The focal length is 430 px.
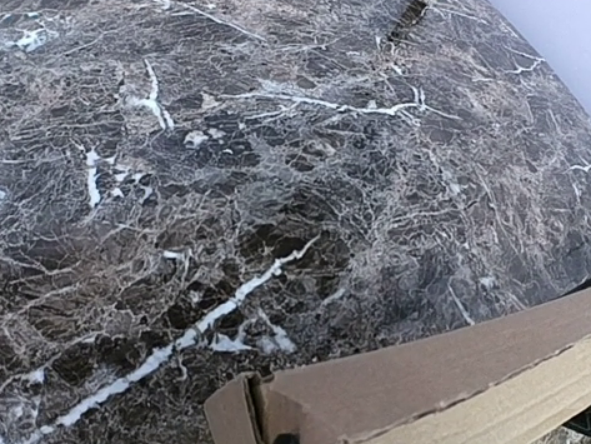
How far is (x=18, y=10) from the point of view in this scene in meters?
0.27

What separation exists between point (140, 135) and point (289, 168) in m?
0.10

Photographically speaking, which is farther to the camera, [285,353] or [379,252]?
[379,252]

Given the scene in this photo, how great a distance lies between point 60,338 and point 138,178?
0.10 meters

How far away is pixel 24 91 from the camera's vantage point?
0.777 ft

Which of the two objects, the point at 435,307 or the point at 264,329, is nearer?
the point at 264,329

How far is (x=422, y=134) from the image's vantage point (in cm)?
34.7

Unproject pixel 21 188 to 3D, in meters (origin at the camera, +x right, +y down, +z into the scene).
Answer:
(-0.153, -0.019, 0.206)

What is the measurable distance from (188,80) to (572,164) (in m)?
0.44

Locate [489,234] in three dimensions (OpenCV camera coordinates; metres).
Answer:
(0.153, 0.010, 0.315)

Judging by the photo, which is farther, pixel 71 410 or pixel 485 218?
pixel 485 218

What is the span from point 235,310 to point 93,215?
93mm

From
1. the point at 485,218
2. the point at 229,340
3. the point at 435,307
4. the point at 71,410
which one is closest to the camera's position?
the point at 71,410

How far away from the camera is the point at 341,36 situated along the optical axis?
1.264 feet

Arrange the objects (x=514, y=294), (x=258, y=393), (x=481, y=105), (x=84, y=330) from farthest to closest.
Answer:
1. (x=481, y=105)
2. (x=514, y=294)
3. (x=84, y=330)
4. (x=258, y=393)

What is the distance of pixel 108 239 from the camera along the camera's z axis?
21.2 cm

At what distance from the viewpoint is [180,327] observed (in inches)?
7.98

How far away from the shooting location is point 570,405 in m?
0.14

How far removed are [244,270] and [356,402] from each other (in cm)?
14.8

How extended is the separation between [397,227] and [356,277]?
0.05m

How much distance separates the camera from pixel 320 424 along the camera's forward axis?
0.262 ft

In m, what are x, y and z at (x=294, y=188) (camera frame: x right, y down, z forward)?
(-0.001, -0.021, 0.271)

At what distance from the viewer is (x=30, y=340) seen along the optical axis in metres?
0.17
